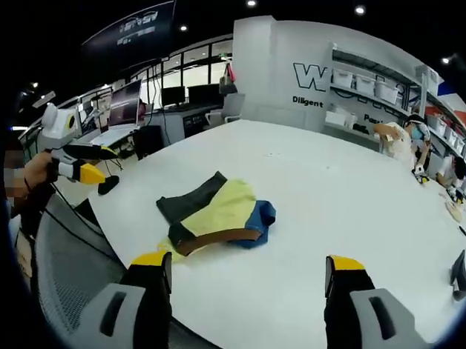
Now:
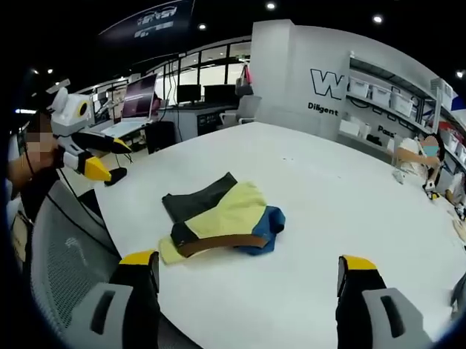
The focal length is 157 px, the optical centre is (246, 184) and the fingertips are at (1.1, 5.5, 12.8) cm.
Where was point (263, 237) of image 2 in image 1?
[256, 230]
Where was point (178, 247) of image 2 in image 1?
[176, 247]
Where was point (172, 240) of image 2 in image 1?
[170, 240]
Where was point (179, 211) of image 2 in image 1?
[174, 212]
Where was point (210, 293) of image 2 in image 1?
[211, 288]
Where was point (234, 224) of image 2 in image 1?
[227, 220]
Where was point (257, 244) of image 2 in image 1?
[250, 237]
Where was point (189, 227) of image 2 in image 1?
[185, 227]
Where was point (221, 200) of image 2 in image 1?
[213, 198]
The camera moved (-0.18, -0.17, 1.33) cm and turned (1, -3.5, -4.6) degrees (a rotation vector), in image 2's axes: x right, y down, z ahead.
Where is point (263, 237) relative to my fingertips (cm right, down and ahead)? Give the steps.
Match in image 1: (256, 230)
Lens distortion: small
With the camera's turn undone = (256, 230) rotated by (-1, 3.5, 4.6) degrees = (262, 234)
Disparity in y = 234 - 237 = -3 px, too small to triangulate
Depth ≈ 24.9 cm
Right of the camera ≈ 2.9 cm
Down from the camera ≈ 8.8 cm
Offset = (right, down, depth) - fingertips = (2.9, 8.8, 24.9) - (1.1, 5.5, 12.8) = (1.8, 3.3, 12.1) cm
Between the fingers? no
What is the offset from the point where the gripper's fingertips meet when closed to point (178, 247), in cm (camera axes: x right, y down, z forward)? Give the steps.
Match in image 1: (176, 247)
Lens distortion: too large to triangulate
Depth ≈ 21.9 cm
Right of the camera ≈ -10.8 cm
Down from the camera ≈ 10.1 cm
Offset = (right, down, depth) - fingertips = (-10.8, 10.1, 21.9) - (1.1, 5.5, 12.8) = (-11.9, 4.6, 9.1) cm
Between the fingers? no
